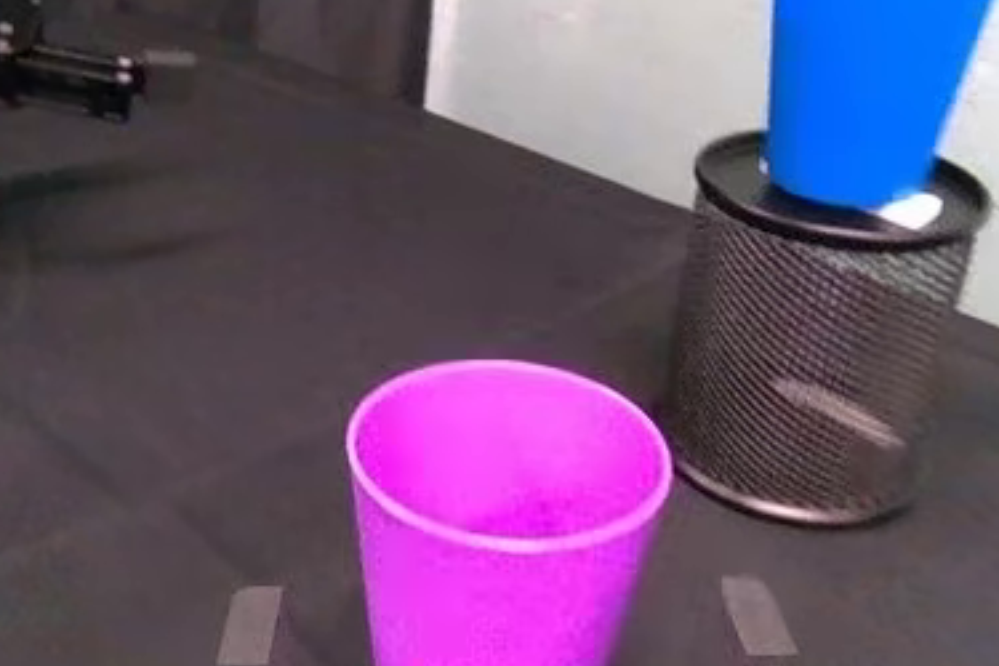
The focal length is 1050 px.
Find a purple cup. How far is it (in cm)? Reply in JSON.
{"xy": [510, 480], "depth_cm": 24.1}
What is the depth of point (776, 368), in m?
0.30
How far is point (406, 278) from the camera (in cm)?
46.5
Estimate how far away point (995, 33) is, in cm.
69.6
